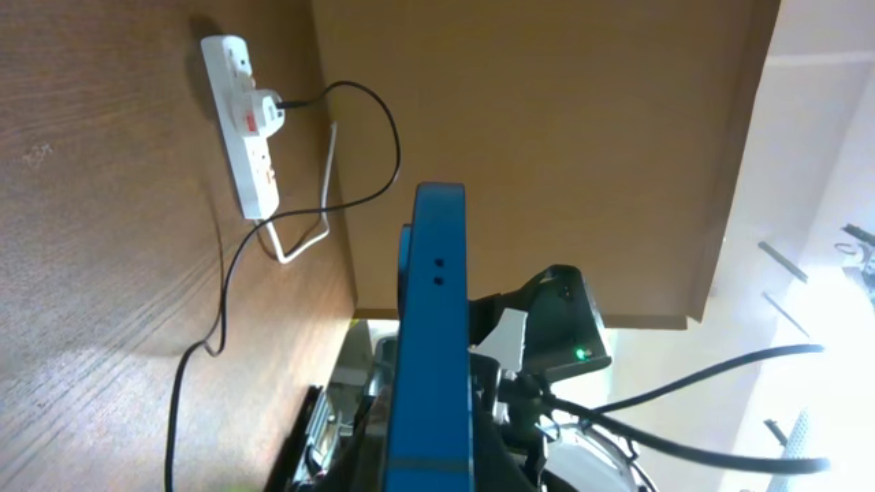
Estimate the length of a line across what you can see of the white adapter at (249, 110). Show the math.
True size ≈ 20.6 cm
Endpoints: (231, 35), (274, 211)
Size in pixels = √((274 − 231)² + (211 − 35)²) = 181 px
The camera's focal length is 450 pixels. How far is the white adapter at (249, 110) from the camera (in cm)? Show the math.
Depth = focal length × true size ÷ size in pixels = 450 × 20.6 ÷ 181 = 51.2 cm
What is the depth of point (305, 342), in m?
0.738
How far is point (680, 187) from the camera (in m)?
0.847
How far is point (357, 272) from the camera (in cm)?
105.3
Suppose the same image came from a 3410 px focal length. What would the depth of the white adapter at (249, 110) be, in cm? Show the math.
Depth = focal length × true size ÷ size in pixels = 3410 × 20.6 ÷ 181 = 388.1 cm
